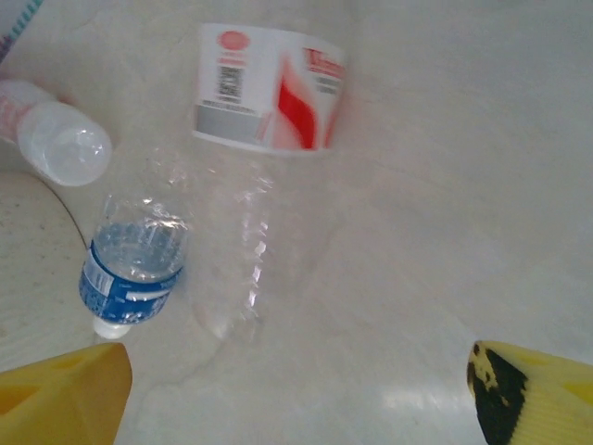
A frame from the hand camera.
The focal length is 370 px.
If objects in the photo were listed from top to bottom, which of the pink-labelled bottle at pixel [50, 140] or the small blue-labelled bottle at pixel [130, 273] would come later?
the small blue-labelled bottle

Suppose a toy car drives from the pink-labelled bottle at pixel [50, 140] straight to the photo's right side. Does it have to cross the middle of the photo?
yes

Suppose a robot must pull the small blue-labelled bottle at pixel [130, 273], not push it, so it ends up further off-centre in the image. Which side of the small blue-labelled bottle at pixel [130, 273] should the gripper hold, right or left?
left

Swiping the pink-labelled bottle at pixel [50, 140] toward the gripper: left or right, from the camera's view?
right

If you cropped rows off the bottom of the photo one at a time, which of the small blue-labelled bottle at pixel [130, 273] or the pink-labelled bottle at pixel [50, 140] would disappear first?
the small blue-labelled bottle

